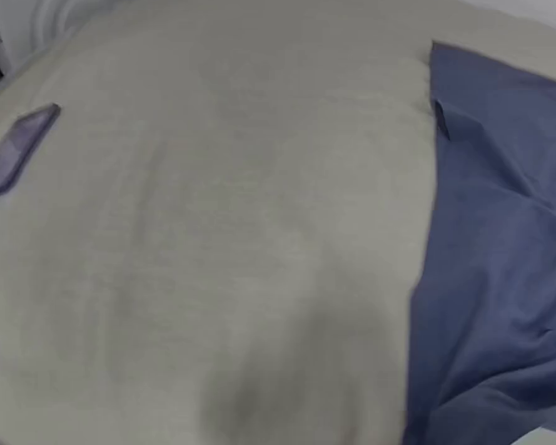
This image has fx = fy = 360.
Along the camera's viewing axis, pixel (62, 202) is 33.3 centimetres out.
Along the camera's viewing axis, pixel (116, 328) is 23.4 centimetres out.
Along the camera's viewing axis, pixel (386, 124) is 34.7 centimetres out.
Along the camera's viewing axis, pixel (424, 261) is 23.3 centimetres out.
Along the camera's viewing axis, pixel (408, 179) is 28.9 centimetres out.
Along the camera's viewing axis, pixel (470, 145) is 31.5 centimetres out.
